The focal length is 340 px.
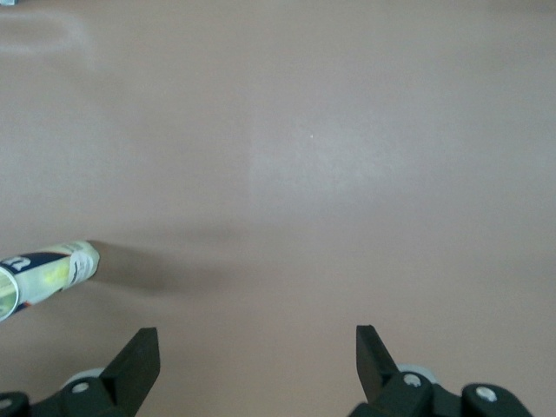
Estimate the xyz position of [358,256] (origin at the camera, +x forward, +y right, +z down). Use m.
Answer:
(0.622, 0.145, 0.087)

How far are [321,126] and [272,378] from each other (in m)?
0.480

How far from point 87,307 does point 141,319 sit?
102 millimetres

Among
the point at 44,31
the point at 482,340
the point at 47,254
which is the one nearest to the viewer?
the point at 47,254

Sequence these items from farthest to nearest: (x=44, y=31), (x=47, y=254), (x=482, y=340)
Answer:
(x=482, y=340), (x=44, y=31), (x=47, y=254)

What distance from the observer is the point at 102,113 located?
0.595 m

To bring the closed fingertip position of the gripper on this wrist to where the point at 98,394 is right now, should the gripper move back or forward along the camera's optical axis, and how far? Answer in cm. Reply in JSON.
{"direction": "back", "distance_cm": 6.3}

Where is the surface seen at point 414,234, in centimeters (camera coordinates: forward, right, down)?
(62.2, 24.9, 4.5)

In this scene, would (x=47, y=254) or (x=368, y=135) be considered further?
(x=368, y=135)

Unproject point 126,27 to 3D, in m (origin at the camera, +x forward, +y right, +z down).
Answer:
(0.586, -0.271, -0.321)

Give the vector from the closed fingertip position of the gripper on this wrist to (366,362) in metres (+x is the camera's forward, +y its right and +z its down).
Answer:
(-0.027, 0.046, 0.003)

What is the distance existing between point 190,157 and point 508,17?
62.2 centimetres

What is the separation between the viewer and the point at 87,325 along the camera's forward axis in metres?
0.621

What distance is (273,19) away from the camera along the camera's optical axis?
59.0 centimetres

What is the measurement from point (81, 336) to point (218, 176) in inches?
15.54

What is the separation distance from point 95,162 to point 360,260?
513 millimetres

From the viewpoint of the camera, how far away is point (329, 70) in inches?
23.56

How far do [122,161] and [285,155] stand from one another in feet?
0.964

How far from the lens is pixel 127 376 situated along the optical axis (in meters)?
0.118

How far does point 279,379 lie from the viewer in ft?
2.089

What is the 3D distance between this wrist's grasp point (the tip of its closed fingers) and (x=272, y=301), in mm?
474

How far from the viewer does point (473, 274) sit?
629mm

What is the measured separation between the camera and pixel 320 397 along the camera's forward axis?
25.22 inches

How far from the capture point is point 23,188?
59.9 centimetres

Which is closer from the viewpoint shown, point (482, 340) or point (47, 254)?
point (47, 254)

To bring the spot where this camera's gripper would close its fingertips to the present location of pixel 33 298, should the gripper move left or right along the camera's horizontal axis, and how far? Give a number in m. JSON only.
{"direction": "left", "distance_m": 0.318}
